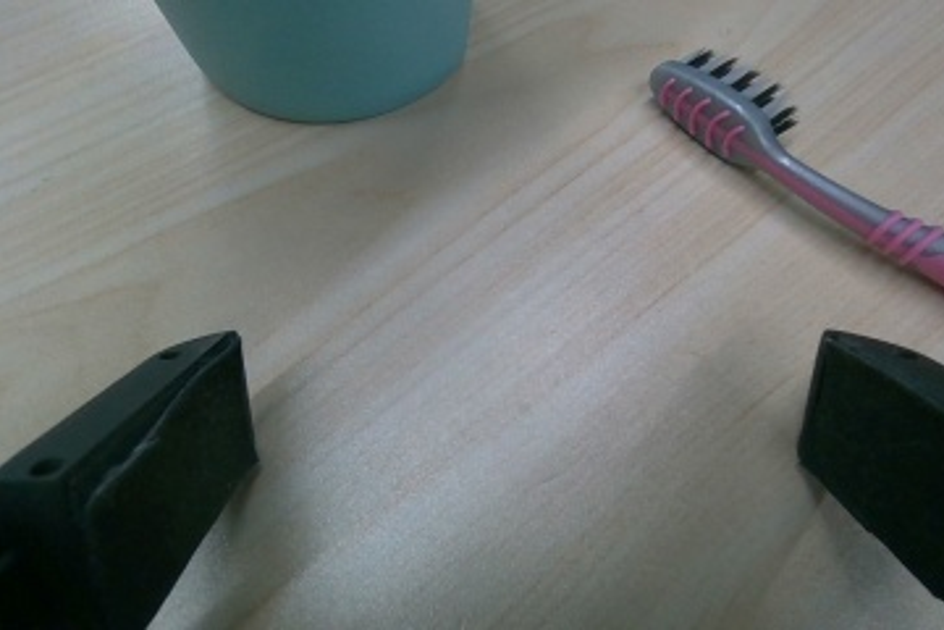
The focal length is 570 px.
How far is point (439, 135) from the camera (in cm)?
12.9
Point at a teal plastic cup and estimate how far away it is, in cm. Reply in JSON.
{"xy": [313, 59], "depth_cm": 11.2}
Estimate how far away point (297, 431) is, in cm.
9.9
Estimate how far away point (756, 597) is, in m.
0.088
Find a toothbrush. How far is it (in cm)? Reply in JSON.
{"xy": [717, 98], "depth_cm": 11.9}
